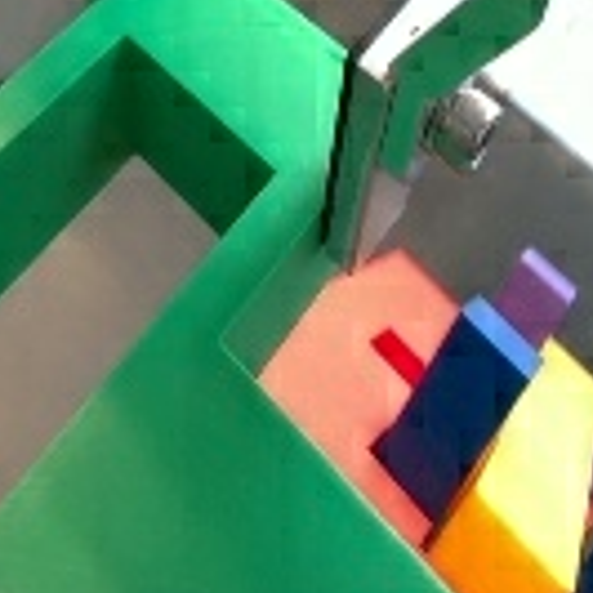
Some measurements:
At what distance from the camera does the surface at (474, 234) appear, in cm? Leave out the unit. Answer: 53.4
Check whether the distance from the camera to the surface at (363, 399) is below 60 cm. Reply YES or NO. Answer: YES
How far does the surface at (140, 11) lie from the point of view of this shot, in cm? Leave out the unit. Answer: 14.8
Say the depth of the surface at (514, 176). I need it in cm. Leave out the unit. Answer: 52.3
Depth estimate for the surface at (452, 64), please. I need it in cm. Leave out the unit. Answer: 10.4
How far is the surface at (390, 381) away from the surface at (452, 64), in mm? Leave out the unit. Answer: 239
